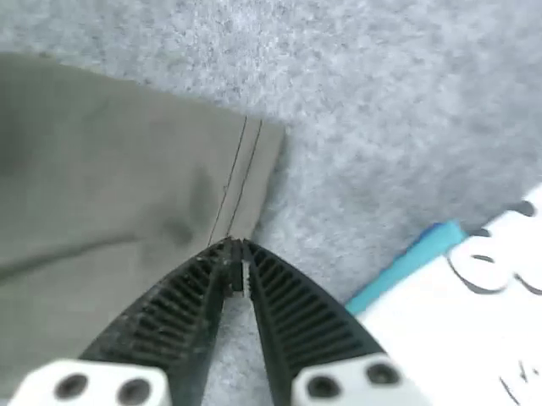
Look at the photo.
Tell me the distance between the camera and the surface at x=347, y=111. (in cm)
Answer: 18.3 cm.
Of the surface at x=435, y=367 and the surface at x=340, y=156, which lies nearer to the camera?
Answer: The surface at x=435, y=367.
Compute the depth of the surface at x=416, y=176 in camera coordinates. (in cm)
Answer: 19.5 cm.
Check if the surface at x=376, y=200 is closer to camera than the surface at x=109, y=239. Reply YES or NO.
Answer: NO.
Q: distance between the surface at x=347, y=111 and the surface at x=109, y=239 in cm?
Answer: 12.4 cm.
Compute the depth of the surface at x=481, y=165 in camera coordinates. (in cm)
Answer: 19.5 cm.
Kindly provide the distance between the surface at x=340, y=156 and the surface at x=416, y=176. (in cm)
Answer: 4.1 cm.
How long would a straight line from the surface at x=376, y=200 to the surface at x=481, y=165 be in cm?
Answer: 5.5 cm.
